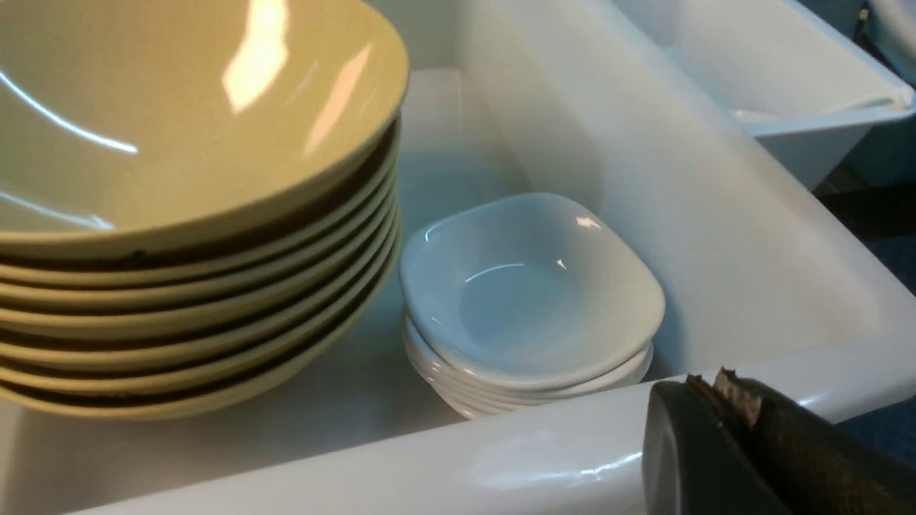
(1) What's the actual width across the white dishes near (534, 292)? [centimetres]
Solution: Around 12.5 centimetres across.
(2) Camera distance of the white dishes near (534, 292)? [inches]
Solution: Approximately 14.2 inches.
